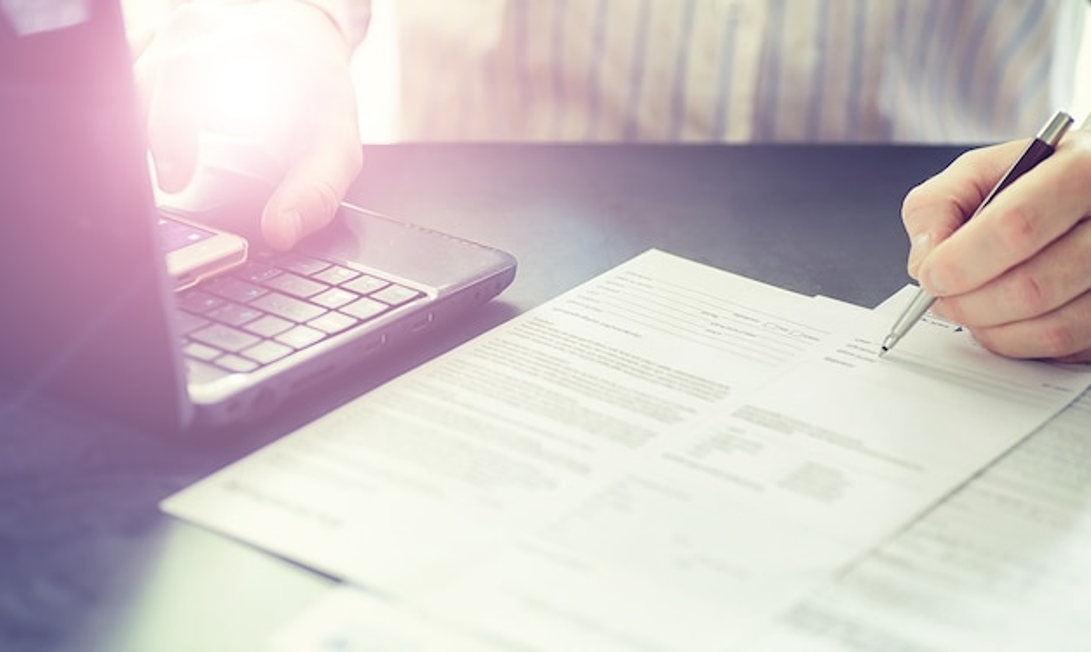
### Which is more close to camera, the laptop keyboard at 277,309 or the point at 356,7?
The laptop keyboard at 277,309

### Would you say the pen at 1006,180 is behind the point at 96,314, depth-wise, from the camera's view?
Yes

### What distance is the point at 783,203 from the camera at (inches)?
Roughly 38.1 in

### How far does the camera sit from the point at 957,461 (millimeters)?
Roughly 687 mm

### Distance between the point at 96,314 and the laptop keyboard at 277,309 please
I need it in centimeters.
Roughly 9.6 cm

